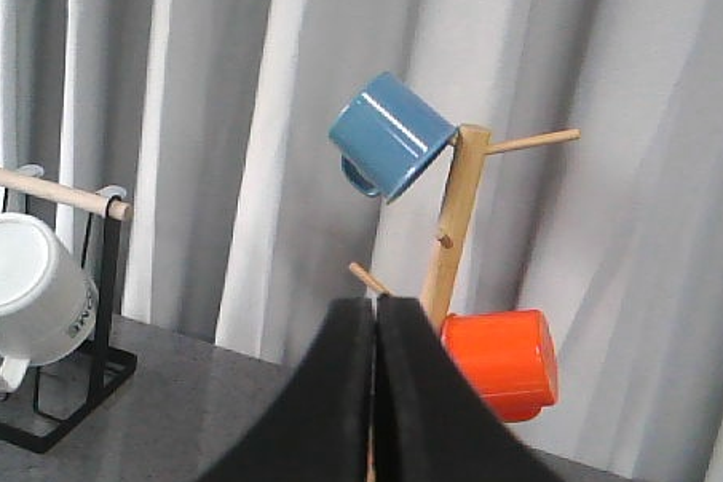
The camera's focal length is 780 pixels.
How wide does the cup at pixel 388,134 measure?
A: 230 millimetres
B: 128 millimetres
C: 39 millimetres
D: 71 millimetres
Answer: D
